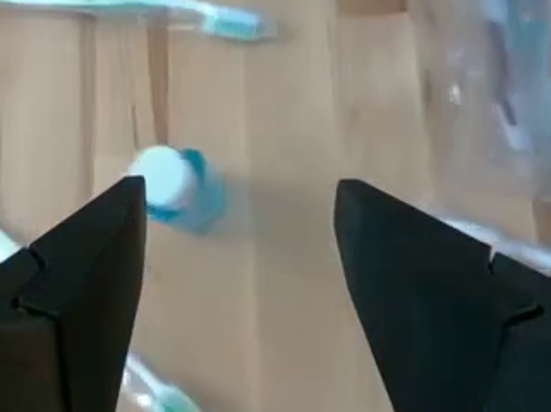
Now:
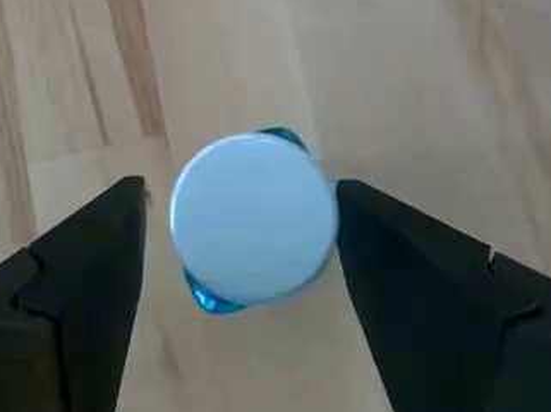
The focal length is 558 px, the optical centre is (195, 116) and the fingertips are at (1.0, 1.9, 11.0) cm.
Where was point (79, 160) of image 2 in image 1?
[121, 160]
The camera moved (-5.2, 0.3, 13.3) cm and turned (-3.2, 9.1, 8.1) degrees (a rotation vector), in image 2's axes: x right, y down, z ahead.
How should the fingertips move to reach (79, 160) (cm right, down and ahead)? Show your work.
Match in image 1: (121, 160)
Lens distortion: small
Without the rotation = (121, 160) rotated by (3.2, -9.1, -8.1) degrees = (34, 146)
Parallax in x = 34 - 79 = -45 px
Pixels from centre = 34 - 195 = -161 px
Depth = (focal length * move right - pixels from centre * move ahead) / parallax = (558 * (-5.2) - (-161) * 13.3) / (-45) = (-2901.6 - (-2141.3)) / (-45) = -760.3 / (-45) = 16.9 cm
Right of the camera = (x - centre x) * depth / focal length = (79 - 195) * 16.9 / 558 = -3.5 cm
Down from the camera = (y - centre y) * depth / focal length = (160 - 116) * 16.9 / 558 = 1.3 cm
From the fingertips = (right, down, depth) - fingertips = (-3.5, 1.3, 16.9) - (1.0, 1.9, 11.0) = (-4.5, -0.6, 5.9) cm
Between the fingers? no
